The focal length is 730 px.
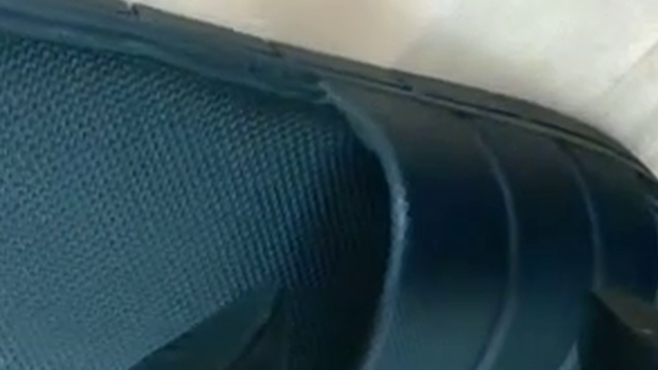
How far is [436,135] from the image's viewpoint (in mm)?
116

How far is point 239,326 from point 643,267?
8.8 centimetres

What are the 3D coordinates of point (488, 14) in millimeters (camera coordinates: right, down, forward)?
(32, -34, 144)

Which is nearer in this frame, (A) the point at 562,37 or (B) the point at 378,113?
(B) the point at 378,113

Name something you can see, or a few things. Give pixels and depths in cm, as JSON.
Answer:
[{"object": "black slide", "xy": [331, 256], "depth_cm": 14.0}]

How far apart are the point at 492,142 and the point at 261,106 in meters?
0.040

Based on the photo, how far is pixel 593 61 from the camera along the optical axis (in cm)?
15.5

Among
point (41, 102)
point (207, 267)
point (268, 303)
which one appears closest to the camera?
point (268, 303)

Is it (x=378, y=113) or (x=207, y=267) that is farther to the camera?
(x=207, y=267)

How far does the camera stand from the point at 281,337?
97 millimetres

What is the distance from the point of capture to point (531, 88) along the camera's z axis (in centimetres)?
15.6

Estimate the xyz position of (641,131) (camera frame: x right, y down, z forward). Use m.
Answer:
(0.075, -0.013, 0.169)

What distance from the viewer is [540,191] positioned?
0.123 m

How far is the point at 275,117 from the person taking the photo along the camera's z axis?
126mm

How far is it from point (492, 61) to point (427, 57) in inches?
0.58

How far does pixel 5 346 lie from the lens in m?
0.142

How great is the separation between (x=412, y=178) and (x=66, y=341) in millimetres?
81

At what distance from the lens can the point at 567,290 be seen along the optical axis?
0.124m
